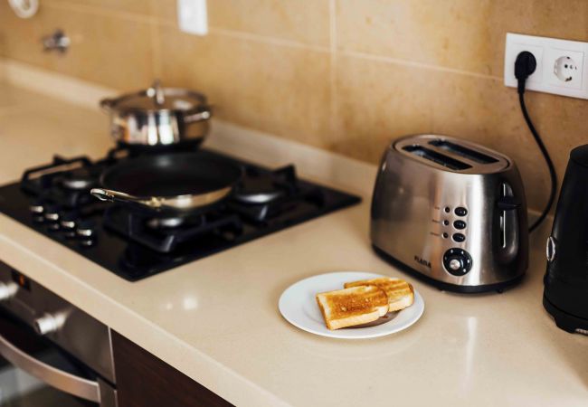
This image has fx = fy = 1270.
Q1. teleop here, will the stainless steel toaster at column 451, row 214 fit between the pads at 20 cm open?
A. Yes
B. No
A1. B

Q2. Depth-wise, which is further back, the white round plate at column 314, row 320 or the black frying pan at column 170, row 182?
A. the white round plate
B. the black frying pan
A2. B

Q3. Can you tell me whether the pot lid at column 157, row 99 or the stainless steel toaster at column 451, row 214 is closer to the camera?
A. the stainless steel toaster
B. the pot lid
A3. A

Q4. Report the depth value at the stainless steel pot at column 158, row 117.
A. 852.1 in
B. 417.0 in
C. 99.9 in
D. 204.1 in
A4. C

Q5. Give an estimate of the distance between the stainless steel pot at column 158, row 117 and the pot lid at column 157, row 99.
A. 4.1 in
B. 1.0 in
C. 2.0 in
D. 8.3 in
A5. A

